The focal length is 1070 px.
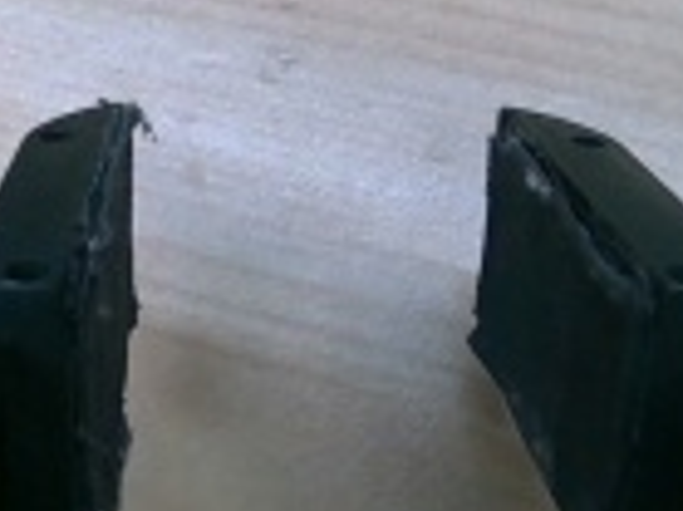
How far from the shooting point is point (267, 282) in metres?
0.119

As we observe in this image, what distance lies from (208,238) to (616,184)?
52mm

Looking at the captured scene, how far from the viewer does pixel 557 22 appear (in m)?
0.130

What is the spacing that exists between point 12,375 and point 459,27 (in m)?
0.078

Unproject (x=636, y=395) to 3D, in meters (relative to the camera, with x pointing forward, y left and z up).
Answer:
(0.074, -0.019, -0.009)

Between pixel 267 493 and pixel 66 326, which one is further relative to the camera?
pixel 267 493

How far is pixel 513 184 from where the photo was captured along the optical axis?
9.2 cm

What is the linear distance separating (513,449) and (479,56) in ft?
0.151

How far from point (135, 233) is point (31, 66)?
0.090ft

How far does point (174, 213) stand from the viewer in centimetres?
12.2

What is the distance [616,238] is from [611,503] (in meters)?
0.018

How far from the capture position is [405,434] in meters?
0.112

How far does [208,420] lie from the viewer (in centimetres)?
11.3

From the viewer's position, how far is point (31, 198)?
0.080 metres

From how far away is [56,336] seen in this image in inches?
2.73

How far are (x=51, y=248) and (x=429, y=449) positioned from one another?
5.2 cm

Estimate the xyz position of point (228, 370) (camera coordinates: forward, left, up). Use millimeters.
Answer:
(115, 12, -12)

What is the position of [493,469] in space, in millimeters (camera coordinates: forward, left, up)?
(111, -15, -21)

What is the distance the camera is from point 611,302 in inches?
2.96
